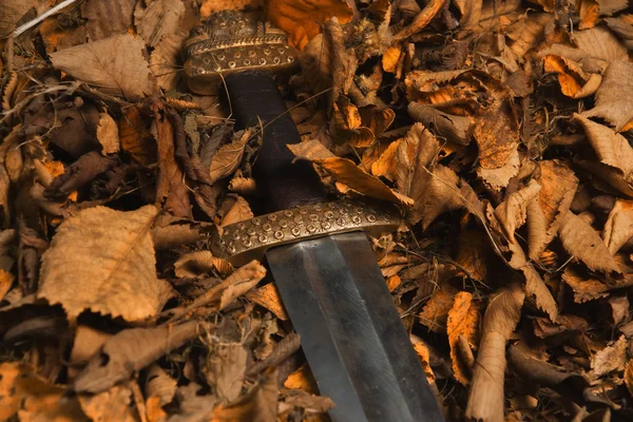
Prompt: Give the 3D distance separating the dry leaf at pixel (132, 355) and the sword grip at pixel (275, 135).
Options: 8.3 cm | 3.9 cm | 18.1 cm | 1.8 cm
Response: 18.1 cm

Prompt: Along the optical axis, what's the offset from the dry leaf at pixel (132, 355) to the sword grip at pixel (275, 135)?
Options: 6.7 cm | 11.6 cm
Response: 11.6 cm

Prompt: Is the engraved metal ornament at pixel (300, 228) nearer than 50 cm to the camera or not?
Options: Yes | No
Response: No

Prompt: which of the brass pommel at pixel (234, 50) and the beech leaf at pixel (103, 264) does the camera see from farther away
Options: the brass pommel | the beech leaf
Response: the brass pommel

Prompt: From the camera's point of view, which is nearer: the point at (89, 289) or the point at (605, 255)?
Options: the point at (89, 289) | the point at (605, 255)
Response: the point at (89, 289)

Prompt: What's the camera depth reading for the point at (71, 134)?
Options: 151.4 cm | 65.5 cm | 99.6 cm
Response: 65.5 cm

Prompt: How far is the point at (34, 188) from where the picture was taken?
Options: 61.2 cm | 17.5 cm | 9.4 cm | 32.8 cm
Response: 61.2 cm

